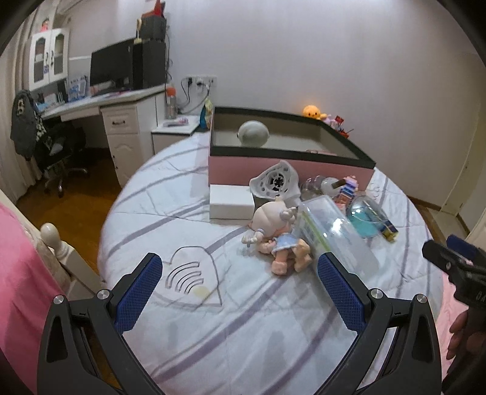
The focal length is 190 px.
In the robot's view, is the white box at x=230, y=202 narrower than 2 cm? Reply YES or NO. NO.
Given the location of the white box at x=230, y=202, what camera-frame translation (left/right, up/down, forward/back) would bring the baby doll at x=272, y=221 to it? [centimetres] 4.1 cm to the left; 1.8 cm up; 2.6 cm forward.
